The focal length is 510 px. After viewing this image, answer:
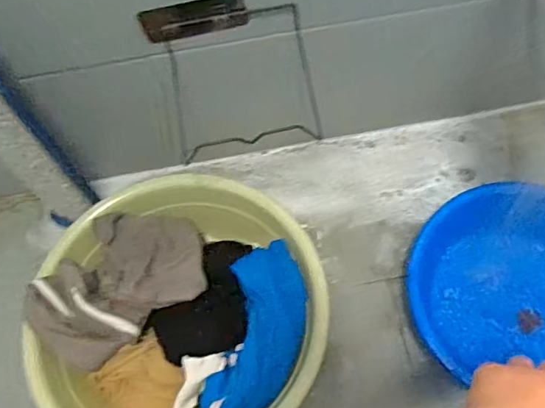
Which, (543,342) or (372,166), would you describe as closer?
(543,342)

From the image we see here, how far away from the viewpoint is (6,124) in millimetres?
597

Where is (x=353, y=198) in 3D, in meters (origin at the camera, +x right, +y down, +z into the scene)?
(0.145, -0.010, 0.897)

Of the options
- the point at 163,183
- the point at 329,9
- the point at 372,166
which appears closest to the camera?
the point at 329,9

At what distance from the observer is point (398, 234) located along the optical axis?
2.845 ft

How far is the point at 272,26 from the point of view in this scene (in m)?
0.665

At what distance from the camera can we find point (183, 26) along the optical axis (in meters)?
0.648

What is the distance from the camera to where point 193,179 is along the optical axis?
735 mm

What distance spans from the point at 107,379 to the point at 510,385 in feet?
1.798

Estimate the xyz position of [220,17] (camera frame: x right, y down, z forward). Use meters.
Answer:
(-0.064, -0.234, 0.652)

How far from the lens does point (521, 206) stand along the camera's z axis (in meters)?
0.757

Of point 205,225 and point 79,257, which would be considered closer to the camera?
point 79,257

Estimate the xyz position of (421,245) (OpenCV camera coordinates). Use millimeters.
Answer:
(230, 64, 772)

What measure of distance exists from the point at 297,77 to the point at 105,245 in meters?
0.350

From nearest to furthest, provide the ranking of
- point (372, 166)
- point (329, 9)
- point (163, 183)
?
point (329, 9)
point (163, 183)
point (372, 166)

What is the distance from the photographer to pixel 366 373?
77.1 centimetres

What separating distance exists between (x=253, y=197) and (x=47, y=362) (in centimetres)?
34.0

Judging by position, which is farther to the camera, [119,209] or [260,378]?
[119,209]

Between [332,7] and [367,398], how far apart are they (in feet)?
1.837

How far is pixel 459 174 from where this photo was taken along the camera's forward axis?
89.5cm

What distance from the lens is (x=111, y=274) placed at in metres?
0.662

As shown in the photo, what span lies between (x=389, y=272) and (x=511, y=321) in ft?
0.663

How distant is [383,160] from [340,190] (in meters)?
0.097
